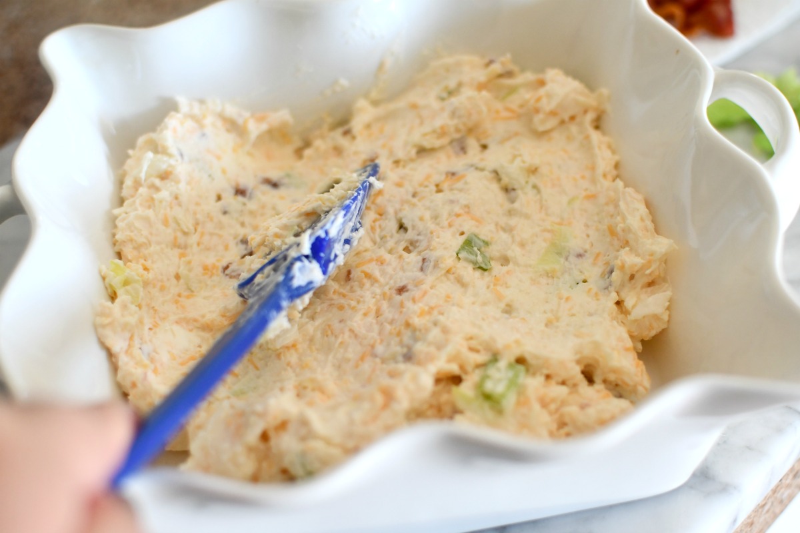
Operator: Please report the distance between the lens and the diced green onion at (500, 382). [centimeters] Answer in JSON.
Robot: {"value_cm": 29.0}
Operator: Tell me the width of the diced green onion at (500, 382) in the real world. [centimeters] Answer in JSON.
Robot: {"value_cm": 1.2}
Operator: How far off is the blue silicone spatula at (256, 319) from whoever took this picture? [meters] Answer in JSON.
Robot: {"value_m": 0.284}
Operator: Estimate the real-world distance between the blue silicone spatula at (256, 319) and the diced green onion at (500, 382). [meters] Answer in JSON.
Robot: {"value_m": 0.077}
